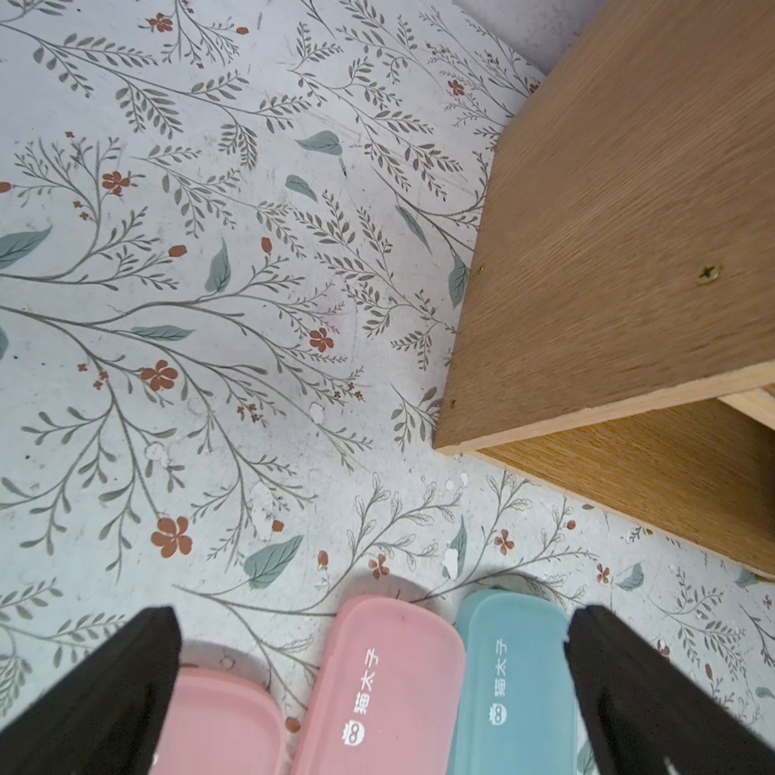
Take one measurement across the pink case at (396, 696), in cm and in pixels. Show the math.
Real span ≈ 7.4 cm
Edge pixels: (317, 682), (457, 707)
Span in pixels = √((457 − 317)² + (707 − 682)²) = 142 px
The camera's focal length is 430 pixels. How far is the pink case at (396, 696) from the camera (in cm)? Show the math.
Depth = focal length × real span ÷ span in pixels = 430 × 7.4 ÷ 142 = 22.4 cm
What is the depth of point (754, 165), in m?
0.132
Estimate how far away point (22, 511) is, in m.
0.190
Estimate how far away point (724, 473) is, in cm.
33.1
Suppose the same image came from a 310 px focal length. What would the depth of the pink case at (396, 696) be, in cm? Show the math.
Depth = focal length × real span ÷ span in pixels = 310 × 7.4 ÷ 142 = 16.2 cm
